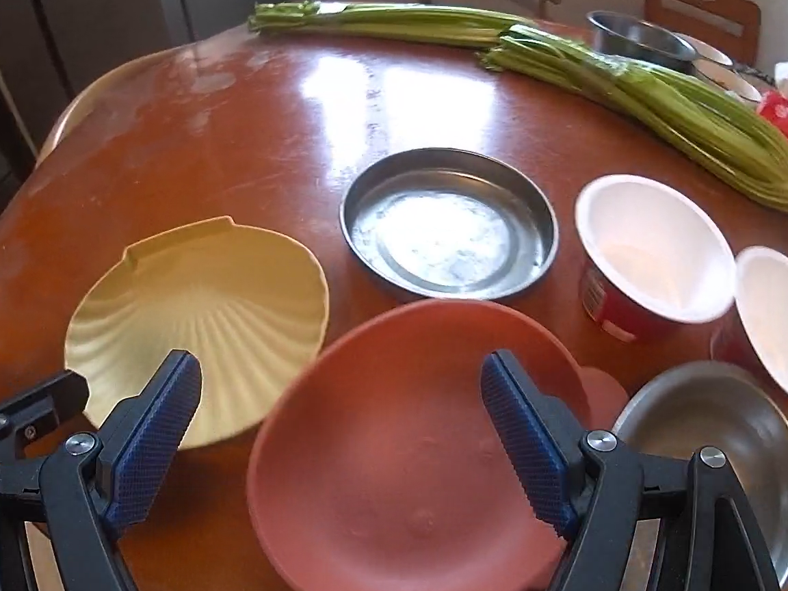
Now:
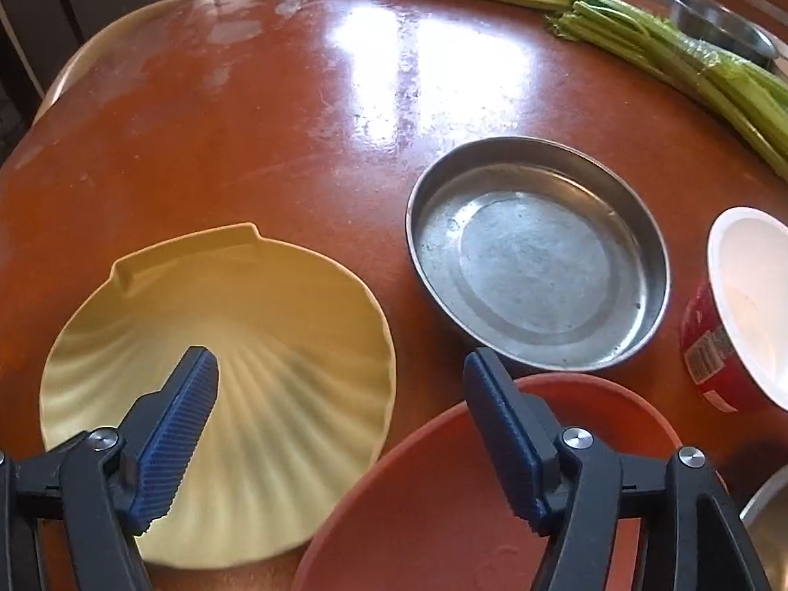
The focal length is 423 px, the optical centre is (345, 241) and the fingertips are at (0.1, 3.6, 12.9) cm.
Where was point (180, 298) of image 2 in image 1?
[174, 274]
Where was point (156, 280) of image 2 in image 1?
[155, 263]
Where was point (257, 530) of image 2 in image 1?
[227, 420]
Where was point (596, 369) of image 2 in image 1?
[487, 298]
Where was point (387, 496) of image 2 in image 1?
[324, 390]
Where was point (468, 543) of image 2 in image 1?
[394, 434]
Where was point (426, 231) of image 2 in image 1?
[358, 220]
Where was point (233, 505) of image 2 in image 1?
[210, 408]
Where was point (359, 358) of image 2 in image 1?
[304, 301]
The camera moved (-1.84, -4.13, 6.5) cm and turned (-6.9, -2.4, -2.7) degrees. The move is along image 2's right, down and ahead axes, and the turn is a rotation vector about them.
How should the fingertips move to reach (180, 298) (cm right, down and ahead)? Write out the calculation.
In image 1: (174, 274)
Lens distortion: small
Without the rotation = (174, 274) rotated by (6.9, 2.4, 2.7) degrees = (194, 215)
Shift in y = 215 - 298 = -83 px
Pixels from centre = 215 - 241 = -26 px
Depth = (focal length * move down - pixels from centre * move ahead) / shift = (423 * (-4.13) - (-26) * 6.5) / (-83) = (-1746.99 - (-169)) / (-83) = -1577.99 / (-83) = 19.0 cm
Right of the camera: about -7.9 cm
Down from the camera: about 2.7 cm
Offset = (right, down, depth) - fingertips = (-7.9, 2.7, 19.0) - (0.1, 3.6, 12.9) = (-8.0, -0.9, 6.1) cm
Between the fingers? no
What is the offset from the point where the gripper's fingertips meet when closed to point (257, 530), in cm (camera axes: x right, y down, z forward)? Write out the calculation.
In image 1: (227, 420)
Lens distortion: too large to triangulate
Depth: about 11.9 cm
Right of the camera: about -3.0 cm
Down from the camera: about 10.0 cm
Offset = (right, down, depth) - fingertips = (-3.0, 10.0, 11.9) - (0.1, 3.6, 12.9) = (-3.1, 6.4, -1.0) cm
Between the fingers? no
